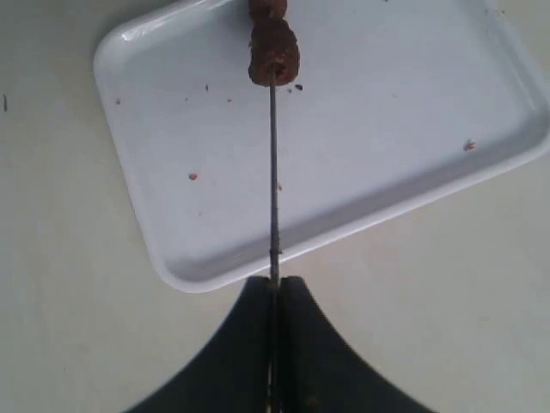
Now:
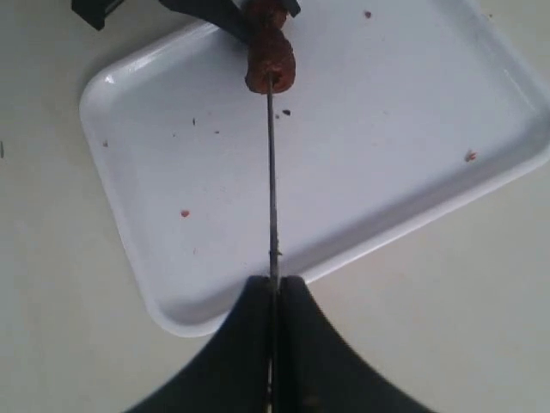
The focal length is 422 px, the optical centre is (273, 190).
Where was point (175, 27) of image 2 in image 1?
out of view
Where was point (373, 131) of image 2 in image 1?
[380, 113]
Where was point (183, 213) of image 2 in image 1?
[191, 176]
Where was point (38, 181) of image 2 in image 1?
[47, 133]
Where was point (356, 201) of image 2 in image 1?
[358, 179]
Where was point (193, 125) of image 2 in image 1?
[206, 91]
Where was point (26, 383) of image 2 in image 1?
[30, 326]
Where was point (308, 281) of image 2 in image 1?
[307, 250]
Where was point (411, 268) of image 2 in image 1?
[404, 244]
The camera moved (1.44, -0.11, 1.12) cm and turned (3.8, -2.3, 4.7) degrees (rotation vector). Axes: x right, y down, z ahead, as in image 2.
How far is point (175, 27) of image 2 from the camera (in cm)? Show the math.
Match in image 1: out of view, so can't triangulate
Depth by eye ≈ 30.8 cm
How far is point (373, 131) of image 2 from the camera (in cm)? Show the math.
Match in image 1: (380, 113)
Lens distortion: small
Corrected for the turn = (380, 113) rotated by (-3.8, 2.3, -4.7) degrees = (391, 132)
Parallax in x = 391 − 373 = 18 px
Pixels from centre = 391 − 273 = 118 px
Depth = (focal length × move right − pixels from centre × move ahead) / parallax = (422 × 1.44 − 118 × 1.12) / 18 = (607.68 − 132.16) / 18 = 475.52 / 18 = 26.4 cm
